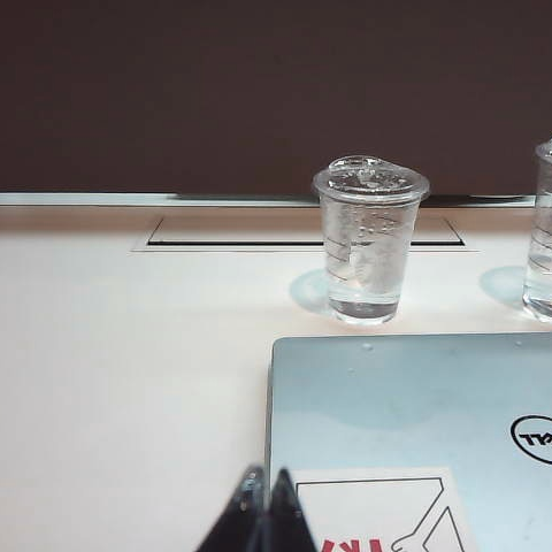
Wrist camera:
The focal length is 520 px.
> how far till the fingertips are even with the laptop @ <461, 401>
approximately 19.5 centimeters
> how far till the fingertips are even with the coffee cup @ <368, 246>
approximately 31.7 centimeters
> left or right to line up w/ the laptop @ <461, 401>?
right
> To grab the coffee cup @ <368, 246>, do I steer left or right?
right
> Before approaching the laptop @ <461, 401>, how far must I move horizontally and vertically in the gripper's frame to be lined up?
9.9 centimeters to the right, then 15.6 centimeters down
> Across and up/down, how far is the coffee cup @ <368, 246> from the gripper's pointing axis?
4.5 centimeters to the right, then 10.3 centimeters down
